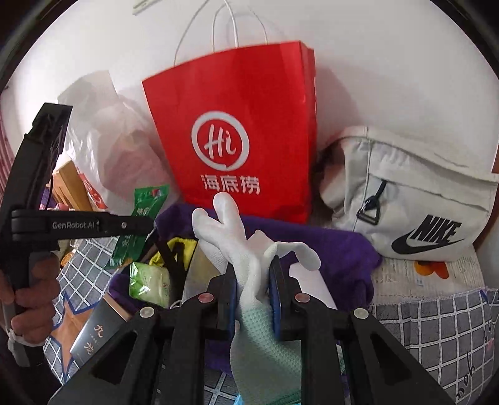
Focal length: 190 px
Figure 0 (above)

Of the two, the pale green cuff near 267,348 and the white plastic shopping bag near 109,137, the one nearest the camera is the pale green cuff.
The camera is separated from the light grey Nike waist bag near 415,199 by 17.9 cm.
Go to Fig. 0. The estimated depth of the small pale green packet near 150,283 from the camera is 21.4 cm.
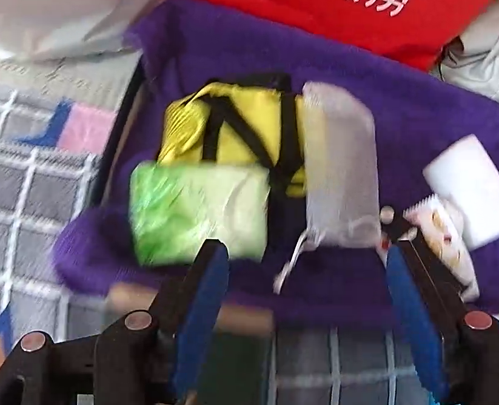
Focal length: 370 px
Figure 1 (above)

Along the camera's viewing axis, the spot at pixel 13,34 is 19.5 cm out.
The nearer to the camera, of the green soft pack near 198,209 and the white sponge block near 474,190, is the green soft pack.
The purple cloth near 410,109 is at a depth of 30.2 cm.
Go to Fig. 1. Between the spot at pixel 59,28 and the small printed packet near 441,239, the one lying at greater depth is the small printed packet near 441,239.
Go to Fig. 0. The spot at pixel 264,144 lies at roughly 21.9 cm from the camera.
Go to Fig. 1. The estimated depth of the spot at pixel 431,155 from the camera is 29.4 cm.
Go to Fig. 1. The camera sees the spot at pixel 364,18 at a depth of 25.1 cm.
